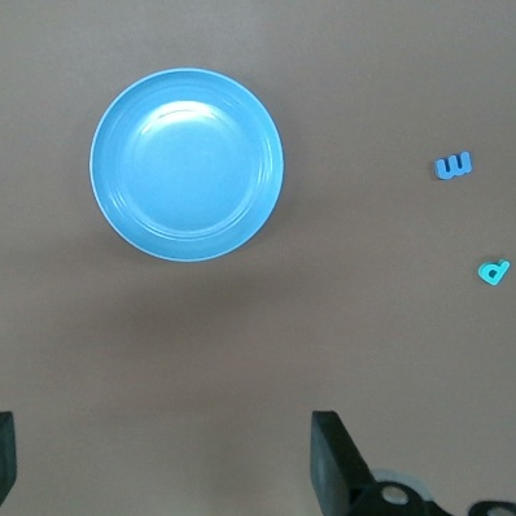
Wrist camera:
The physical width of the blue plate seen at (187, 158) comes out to 19.7cm.
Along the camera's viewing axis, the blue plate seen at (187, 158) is 53.1cm out.
